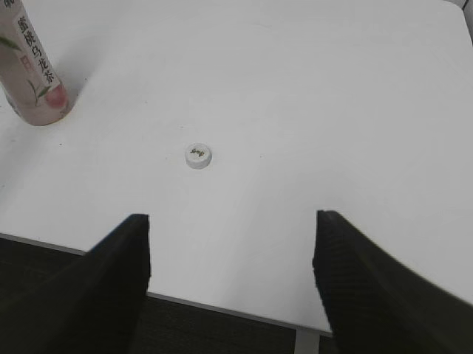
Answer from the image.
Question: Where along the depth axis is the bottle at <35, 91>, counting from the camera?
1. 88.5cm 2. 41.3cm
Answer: 2. 41.3cm

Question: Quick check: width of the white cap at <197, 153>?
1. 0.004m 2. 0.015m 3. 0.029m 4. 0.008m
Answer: 3. 0.029m

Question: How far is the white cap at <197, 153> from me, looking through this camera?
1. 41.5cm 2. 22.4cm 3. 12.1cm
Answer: 1. 41.5cm

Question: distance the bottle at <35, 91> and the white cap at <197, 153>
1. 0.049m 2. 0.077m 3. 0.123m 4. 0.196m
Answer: 4. 0.196m

